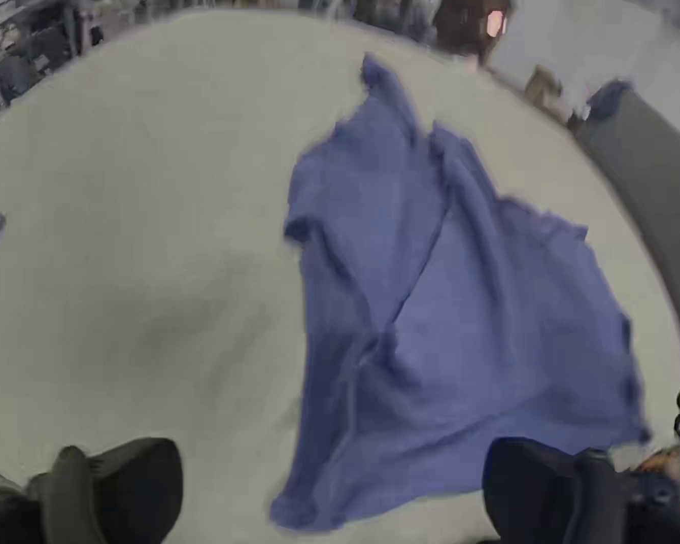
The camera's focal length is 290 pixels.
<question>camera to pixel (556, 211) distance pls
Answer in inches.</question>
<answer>Somewhere near 18.7 in.</answer>
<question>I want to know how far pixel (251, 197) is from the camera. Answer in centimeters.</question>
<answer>24.9 cm, roughly.</answer>
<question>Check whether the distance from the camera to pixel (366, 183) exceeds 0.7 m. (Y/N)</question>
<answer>N.</answer>
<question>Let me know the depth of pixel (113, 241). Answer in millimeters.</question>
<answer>About 187 mm from the camera.</answer>
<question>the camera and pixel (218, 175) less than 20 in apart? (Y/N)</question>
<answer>Y.</answer>
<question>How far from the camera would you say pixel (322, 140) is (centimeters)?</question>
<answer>It's roughly 32.8 cm from the lens.</answer>
